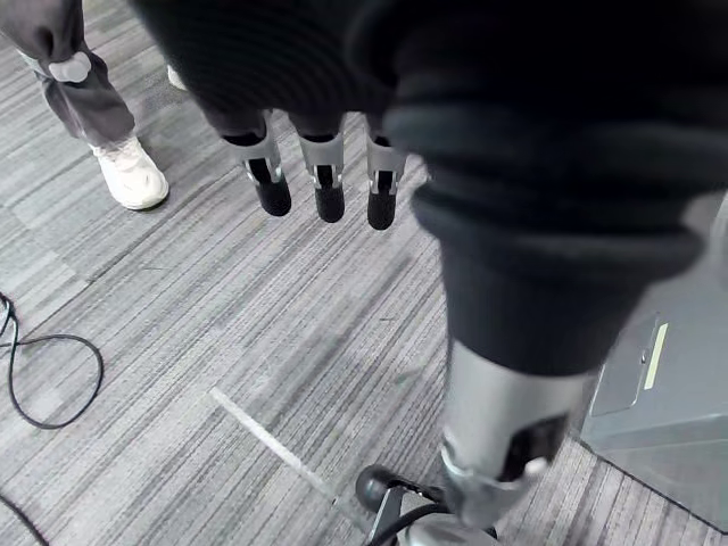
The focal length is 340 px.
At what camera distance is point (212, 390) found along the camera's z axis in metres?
0.524

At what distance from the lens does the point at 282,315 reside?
0.583 meters

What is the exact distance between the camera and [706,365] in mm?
332

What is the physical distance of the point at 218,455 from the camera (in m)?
0.483

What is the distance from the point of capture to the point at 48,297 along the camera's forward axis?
59.3 cm

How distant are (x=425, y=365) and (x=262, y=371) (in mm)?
258

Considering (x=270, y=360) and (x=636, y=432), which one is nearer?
(x=636, y=432)

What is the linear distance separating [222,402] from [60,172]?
0.645 metres

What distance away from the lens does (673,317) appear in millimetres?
421

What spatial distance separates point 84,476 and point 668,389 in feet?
2.405

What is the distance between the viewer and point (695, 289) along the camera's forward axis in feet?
1.342

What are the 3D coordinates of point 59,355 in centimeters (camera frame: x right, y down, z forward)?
(-49.6, 11.2, 54.6)

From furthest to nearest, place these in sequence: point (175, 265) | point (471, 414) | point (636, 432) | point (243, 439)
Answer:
point (175, 265), point (243, 439), point (636, 432), point (471, 414)

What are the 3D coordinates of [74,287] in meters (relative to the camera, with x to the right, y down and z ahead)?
(-0.522, 0.004, 0.604)

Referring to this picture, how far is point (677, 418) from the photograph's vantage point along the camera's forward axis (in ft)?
1.094

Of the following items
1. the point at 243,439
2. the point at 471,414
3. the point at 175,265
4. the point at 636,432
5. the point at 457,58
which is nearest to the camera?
the point at 457,58

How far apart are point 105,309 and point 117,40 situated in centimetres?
89.4

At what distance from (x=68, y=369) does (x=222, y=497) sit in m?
0.322

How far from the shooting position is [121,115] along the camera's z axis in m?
0.630

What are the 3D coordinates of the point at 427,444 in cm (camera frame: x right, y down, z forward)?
(7.9, 22.8, 49.2)

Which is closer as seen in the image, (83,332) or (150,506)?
(150,506)

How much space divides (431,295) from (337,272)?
0.175m

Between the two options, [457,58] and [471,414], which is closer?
[457,58]
